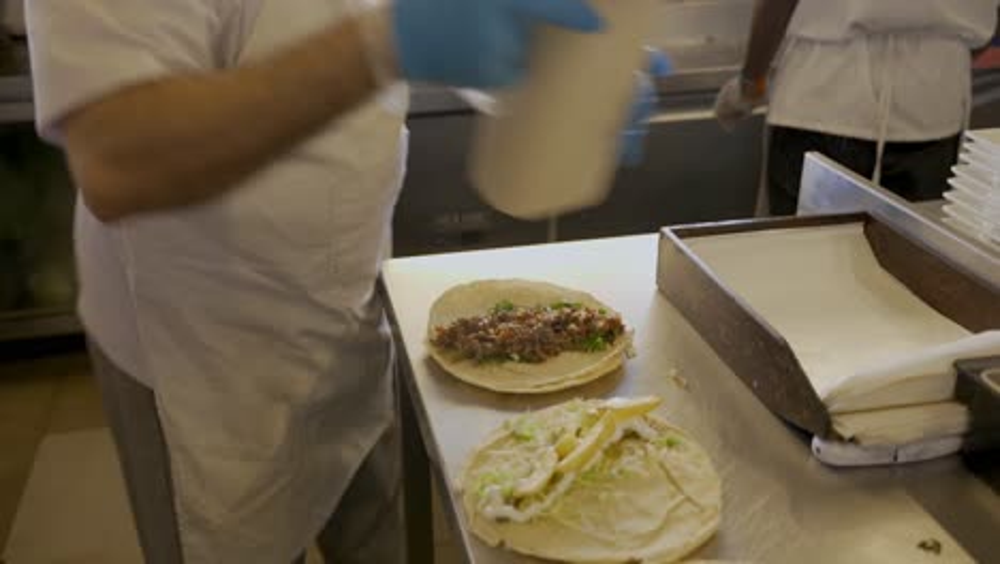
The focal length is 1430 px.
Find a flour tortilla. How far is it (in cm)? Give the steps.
Position in the image: (513, 370)
Edge pixels: (430, 317), (620, 364)
Size in pixels = √((620 - 430)² + (364 - 317)²) = 196 px
Actual size ≈ 24.1 cm
Distance from the camera = focal length × actual size / size in pixels = 1430 × 24.1 / 196 = 175.8 cm
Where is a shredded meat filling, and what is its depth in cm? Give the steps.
Position in the image: (528, 332)
Edge pixels: (432, 340), (622, 325)
Size in pixels = √((622 - 432)² + (340 - 325)²) = 191 px
Actual size ≈ 24.0 cm
Distance from the camera = focal length × actual size / size in pixels = 1430 × 24.0 / 191 = 179.7 cm
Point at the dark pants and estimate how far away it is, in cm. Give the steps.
Position in the image: (860, 159)
Edge pixels: (768, 165), (954, 163)
Size in pixels = √((954 - 768)² + (165 - 163)²) = 186 px
Actual size ≈ 34.4 cm
Distance from the camera = focal length × actual size / size in pixels = 1430 × 34.4 / 186 = 264.5 cm
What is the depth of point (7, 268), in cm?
325.6
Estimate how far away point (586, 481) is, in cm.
156.7
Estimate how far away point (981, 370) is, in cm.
155.6
